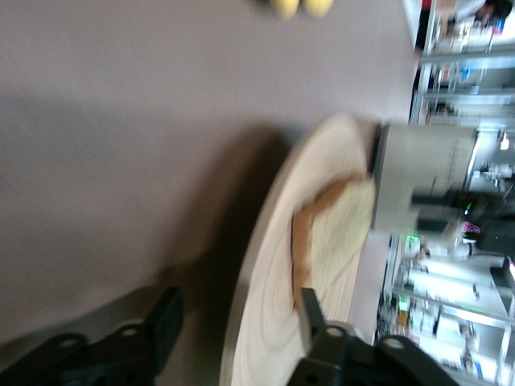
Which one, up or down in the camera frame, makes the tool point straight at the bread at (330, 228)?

up

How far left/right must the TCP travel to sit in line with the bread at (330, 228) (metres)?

right 0.07 m

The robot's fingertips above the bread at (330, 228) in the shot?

no

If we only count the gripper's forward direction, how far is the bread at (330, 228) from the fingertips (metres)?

0.13 m

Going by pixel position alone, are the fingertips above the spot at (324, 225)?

no

